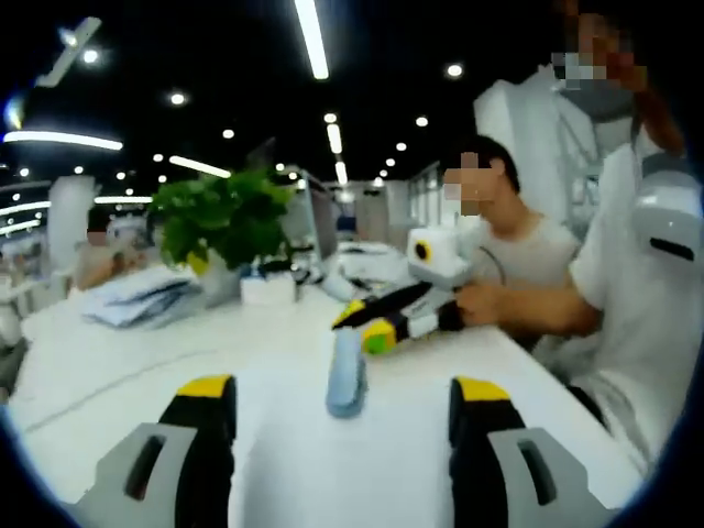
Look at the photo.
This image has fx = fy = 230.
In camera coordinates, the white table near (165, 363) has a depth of 19.9 cm.
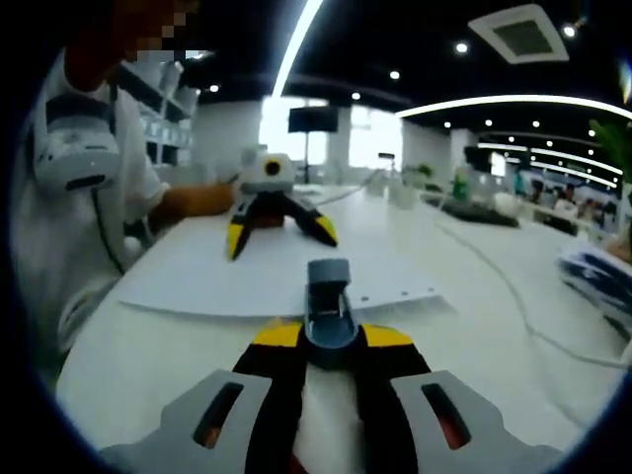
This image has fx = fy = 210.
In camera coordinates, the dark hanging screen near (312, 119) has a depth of 214.1 cm.
